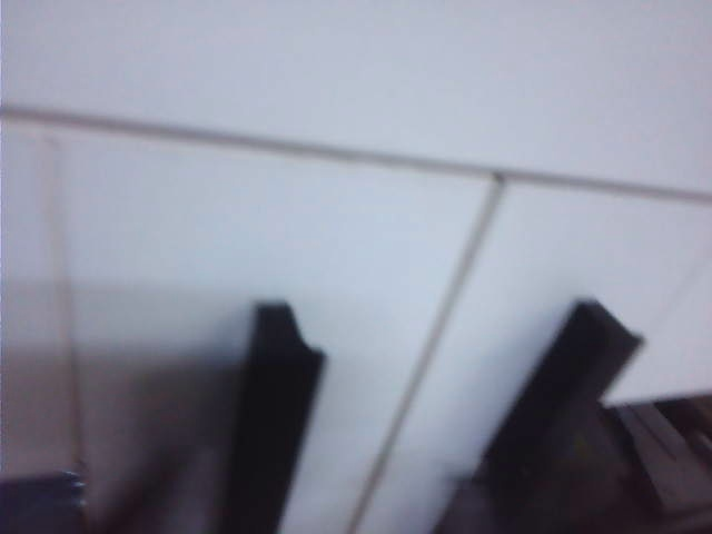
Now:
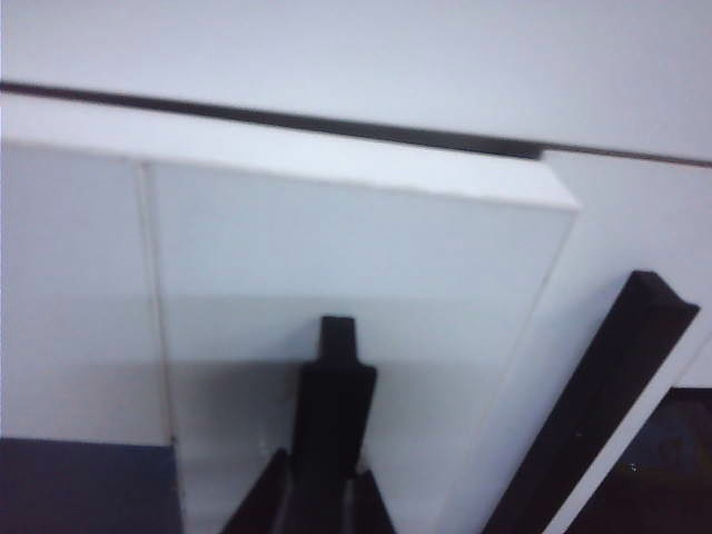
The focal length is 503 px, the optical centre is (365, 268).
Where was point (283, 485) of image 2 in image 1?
on the gripper
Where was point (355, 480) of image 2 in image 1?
on the gripper
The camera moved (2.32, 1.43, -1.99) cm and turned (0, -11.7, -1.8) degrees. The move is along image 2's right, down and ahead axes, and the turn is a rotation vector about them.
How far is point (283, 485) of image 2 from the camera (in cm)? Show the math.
In image 1: it moves with the camera, so can't triangulate
Depth by eye ≈ 8.6 cm
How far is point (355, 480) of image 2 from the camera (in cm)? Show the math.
In image 1: it moves with the camera, so can't triangulate
Depth by eye ≈ 8.8 cm
